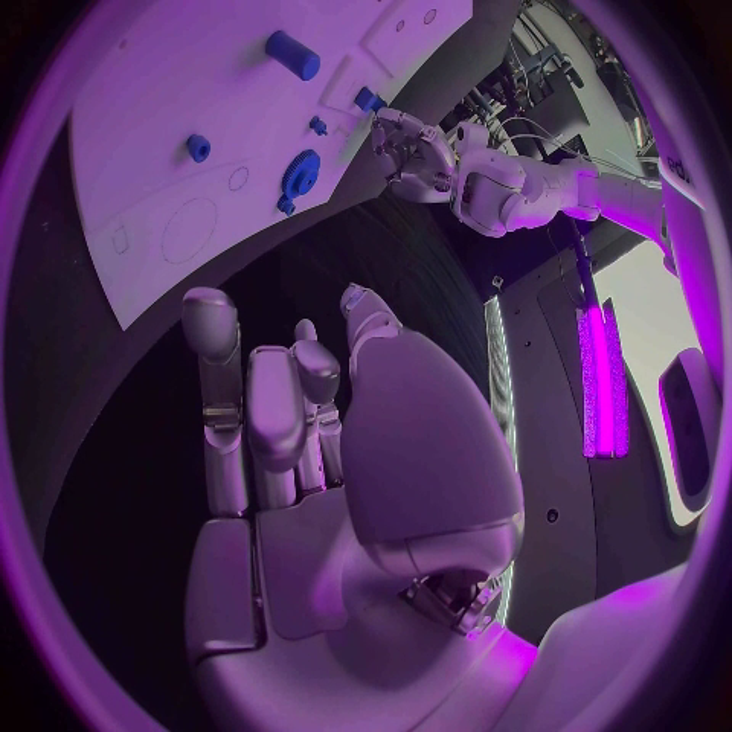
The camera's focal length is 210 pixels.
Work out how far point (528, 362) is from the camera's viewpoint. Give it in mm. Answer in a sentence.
Point (528, 362) lies at roughly 1466 mm from the camera.
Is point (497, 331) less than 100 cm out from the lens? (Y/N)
N
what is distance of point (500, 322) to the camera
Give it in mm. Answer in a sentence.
Point (500, 322) is at a depth of 2011 mm.
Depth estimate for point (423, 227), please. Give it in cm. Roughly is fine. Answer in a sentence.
Point (423, 227) is at a depth of 191 cm.
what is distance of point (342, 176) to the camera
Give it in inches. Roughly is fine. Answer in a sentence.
The estimated depth of point (342, 176) from the camera is 14 in.
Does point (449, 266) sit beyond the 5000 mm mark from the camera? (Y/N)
N
